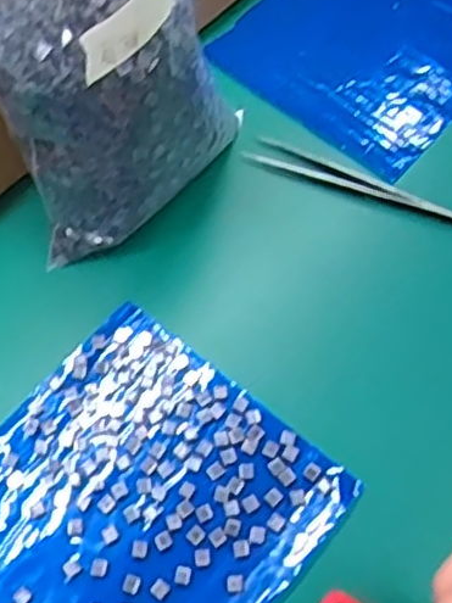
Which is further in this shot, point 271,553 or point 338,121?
point 338,121

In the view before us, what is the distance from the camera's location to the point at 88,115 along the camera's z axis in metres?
0.337

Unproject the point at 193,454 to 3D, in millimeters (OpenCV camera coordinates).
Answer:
(-16, 72, 367)

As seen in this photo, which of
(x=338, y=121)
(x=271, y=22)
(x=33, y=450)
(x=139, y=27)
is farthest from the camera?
(x=271, y=22)

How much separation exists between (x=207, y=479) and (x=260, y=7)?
0.314 meters

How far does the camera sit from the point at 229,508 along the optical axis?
35.4 cm

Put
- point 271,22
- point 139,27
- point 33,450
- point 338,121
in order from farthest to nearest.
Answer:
point 271,22
point 338,121
point 33,450
point 139,27

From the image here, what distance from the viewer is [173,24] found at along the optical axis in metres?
0.338

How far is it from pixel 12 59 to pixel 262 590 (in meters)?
0.246

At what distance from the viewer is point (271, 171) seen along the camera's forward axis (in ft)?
1.464

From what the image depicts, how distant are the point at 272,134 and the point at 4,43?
0.177m

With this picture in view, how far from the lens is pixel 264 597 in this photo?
1.099ft

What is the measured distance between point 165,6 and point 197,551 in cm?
23.4

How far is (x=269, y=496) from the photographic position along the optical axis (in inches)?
14.01

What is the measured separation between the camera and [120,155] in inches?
14.19

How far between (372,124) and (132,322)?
18.6 cm

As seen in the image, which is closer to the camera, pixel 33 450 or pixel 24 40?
pixel 24 40

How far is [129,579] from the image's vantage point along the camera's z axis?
34.1cm

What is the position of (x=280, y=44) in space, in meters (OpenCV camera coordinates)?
(0.034, -0.162, 0.498)

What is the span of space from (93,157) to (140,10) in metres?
0.074

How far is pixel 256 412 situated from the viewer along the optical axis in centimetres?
37.5

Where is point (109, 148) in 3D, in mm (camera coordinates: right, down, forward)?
(-53, -70, 355)

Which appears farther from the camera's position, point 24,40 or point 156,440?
point 156,440
